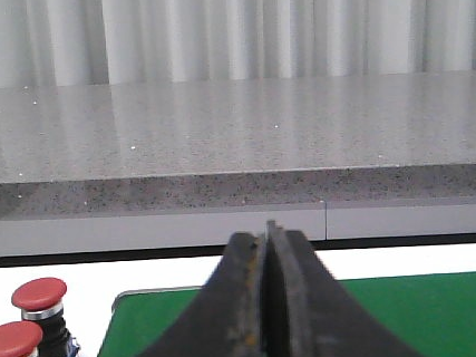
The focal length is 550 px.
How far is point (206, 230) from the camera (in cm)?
60.7
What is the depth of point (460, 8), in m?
1.14
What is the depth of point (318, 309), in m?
0.08
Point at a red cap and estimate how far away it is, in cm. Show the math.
Pixel: (41, 293)
Edge pixels: (13, 294), (64, 294)
Span in the image = 64 - 13 = 51 px
Physical span: about 3.6 cm
Distance = focal length * physical span / span in the image = 550 * 3.6 / 51 = 38.8 cm
